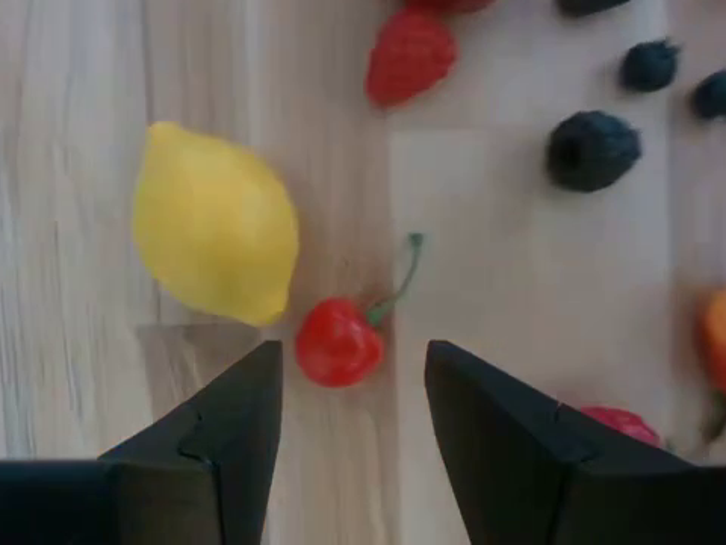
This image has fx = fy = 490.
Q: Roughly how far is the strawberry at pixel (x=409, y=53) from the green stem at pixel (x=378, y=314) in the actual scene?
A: Roughly 3.0 inches
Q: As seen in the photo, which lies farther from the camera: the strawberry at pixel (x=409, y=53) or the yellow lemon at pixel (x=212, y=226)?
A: The strawberry
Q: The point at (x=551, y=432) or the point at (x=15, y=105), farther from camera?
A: The point at (x=15, y=105)
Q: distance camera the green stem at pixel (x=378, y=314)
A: Roughly 6.1 inches
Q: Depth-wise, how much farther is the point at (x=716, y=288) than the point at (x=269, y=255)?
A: Roughly 1.5 inches
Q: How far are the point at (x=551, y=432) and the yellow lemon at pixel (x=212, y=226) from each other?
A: Roughly 3.3 inches
